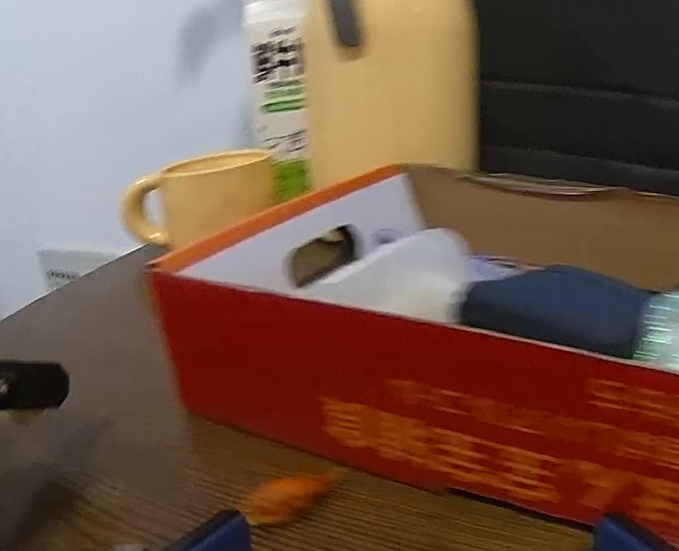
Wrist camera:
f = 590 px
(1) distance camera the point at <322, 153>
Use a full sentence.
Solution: From the look of it, the point at <322, 153> is 45.7 centimeters from the camera.
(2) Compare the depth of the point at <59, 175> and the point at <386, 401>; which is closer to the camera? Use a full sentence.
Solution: Out of the point at <59, 175> and the point at <386, 401>, closest to the camera is the point at <386, 401>.
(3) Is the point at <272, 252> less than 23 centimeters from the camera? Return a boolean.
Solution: False
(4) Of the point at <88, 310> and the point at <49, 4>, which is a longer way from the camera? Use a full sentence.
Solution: Of the point at <88, 310> and the point at <49, 4>, the one sitting further away is the point at <49, 4>.
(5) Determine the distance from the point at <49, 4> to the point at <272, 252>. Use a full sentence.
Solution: The straight-line distance between the point at <49, 4> and the point at <272, 252> is 99.1 centimeters.
